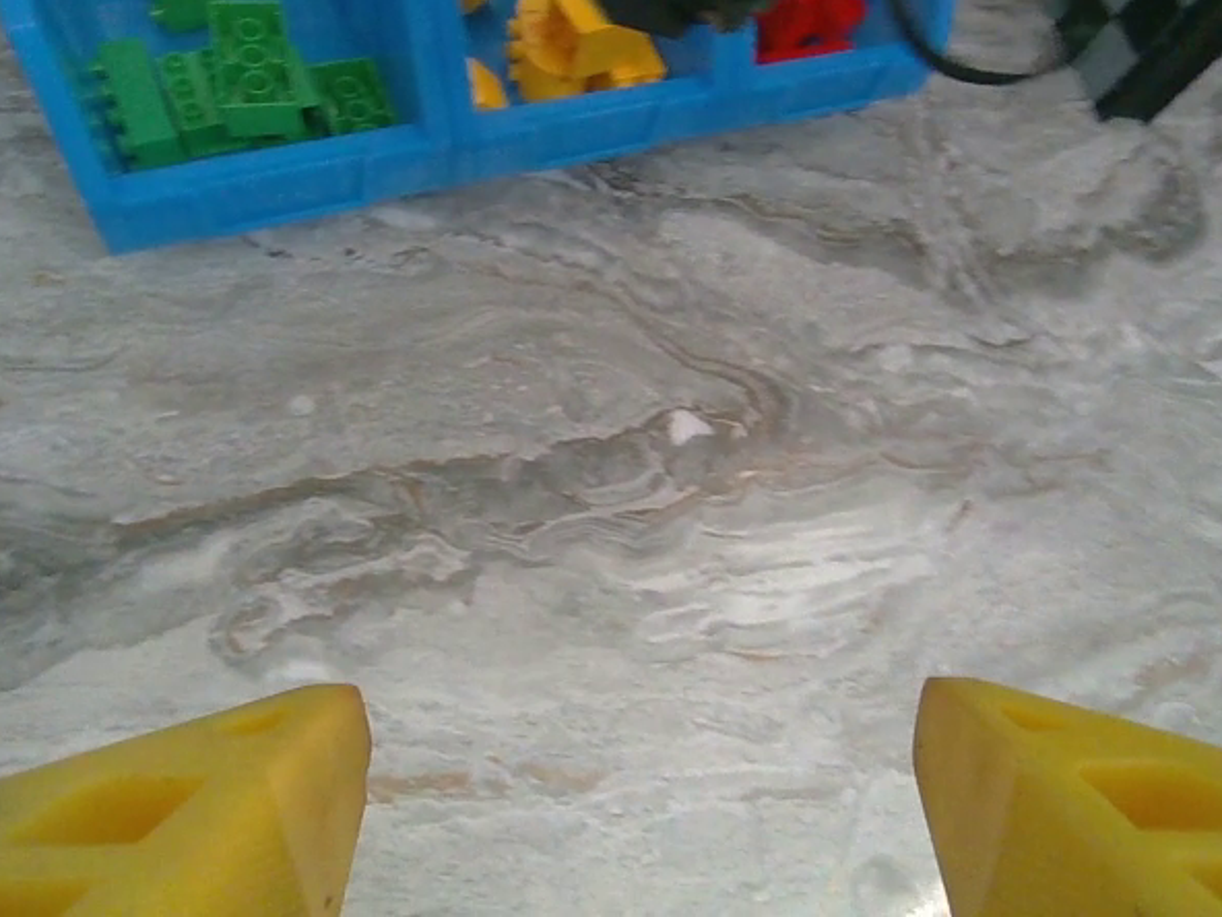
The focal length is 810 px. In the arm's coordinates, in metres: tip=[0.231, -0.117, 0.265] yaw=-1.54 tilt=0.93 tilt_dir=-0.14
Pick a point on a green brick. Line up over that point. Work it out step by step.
Green brick: at (137, 116)
Going straight down, the gripper lands at: (498, 798)
Error right in the picture ≈ -0.186 m
Error up in the picture ≈ 0.277 m
Picture right, in the arm's axes = (cos(yaw), sin(yaw)) = (cos(-1.54), sin(-1.54)) = (0.031, -1.000)
Picture up, in the arm's axes = (-sin(yaw), cos(yaw)) = (1.000, 0.031)
Move = error right × picture right + error up × picture up = -0.186 × (0.031, -1.000) + 0.277 × (1.000, 0.031) = (0.271, 0.195) m
Target = tip + move = (0.231, -0.117) + (0.271, 0.195) = (0.502, 0.078) m
Distance to move = √(0.271² + 0.195²) = 0.334 m
Lined up already (within 0.02 m)? 0.334 ≥ 0.02, so no
